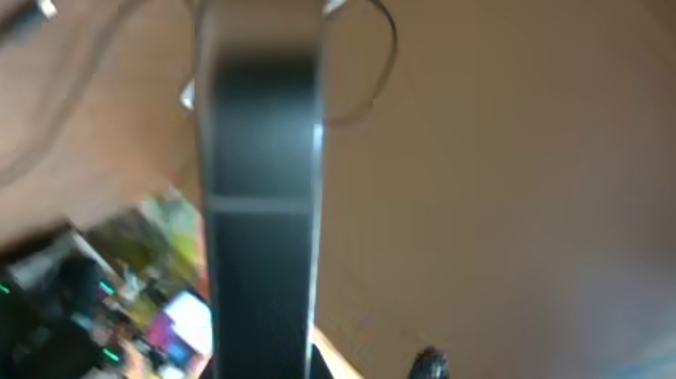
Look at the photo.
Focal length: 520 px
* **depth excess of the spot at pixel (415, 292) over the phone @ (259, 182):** 919 mm
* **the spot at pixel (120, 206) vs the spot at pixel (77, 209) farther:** The spot at pixel (120, 206)
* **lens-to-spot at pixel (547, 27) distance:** 826 mm
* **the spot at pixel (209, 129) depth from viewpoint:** 45 mm
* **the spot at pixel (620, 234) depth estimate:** 877 mm
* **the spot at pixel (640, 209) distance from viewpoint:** 864 mm
